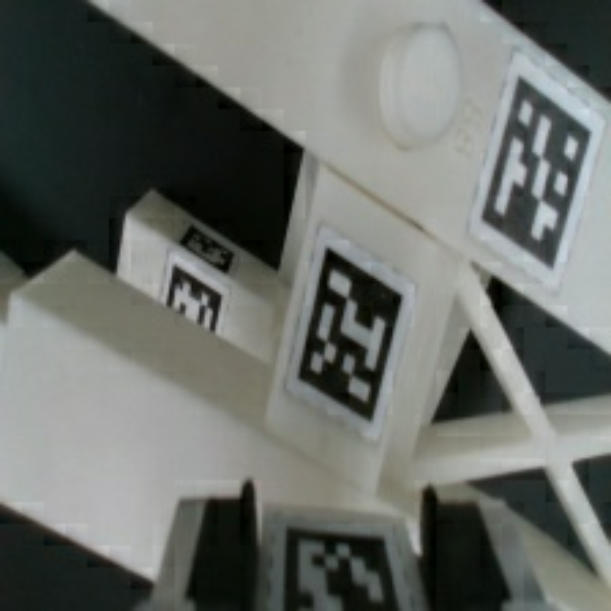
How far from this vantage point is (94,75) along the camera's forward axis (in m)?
0.188

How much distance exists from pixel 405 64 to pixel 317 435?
0.182ft

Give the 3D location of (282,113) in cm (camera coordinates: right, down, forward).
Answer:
(-0.6, -2.4, 9.7)

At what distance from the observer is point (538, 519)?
22.6 centimetres

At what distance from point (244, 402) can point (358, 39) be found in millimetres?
58

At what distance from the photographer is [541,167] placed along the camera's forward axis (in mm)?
104

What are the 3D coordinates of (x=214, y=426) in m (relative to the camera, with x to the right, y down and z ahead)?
(-0.024, 0.018, 0.107)

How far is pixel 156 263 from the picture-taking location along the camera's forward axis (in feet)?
0.573

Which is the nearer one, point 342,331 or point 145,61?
point 342,331

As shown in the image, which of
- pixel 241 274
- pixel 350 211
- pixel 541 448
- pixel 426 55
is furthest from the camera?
pixel 241 274

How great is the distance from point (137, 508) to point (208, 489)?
0.018 metres

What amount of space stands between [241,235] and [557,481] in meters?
0.139

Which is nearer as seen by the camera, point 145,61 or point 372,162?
point 372,162

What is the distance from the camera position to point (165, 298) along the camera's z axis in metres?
0.177

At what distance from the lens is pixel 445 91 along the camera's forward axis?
0.084m

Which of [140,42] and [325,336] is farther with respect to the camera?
[140,42]

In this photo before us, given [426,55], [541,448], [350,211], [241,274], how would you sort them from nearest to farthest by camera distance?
[426,55] < [350,211] < [541,448] < [241,274]

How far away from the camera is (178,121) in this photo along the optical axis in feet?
0.632

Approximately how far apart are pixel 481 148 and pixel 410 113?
0.089 ft

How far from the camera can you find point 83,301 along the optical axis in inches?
4.35

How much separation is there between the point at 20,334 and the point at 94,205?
0.103m

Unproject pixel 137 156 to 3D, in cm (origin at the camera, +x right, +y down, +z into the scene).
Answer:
(-7.7, -3.6, 19.4)

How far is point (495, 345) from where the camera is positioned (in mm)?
120
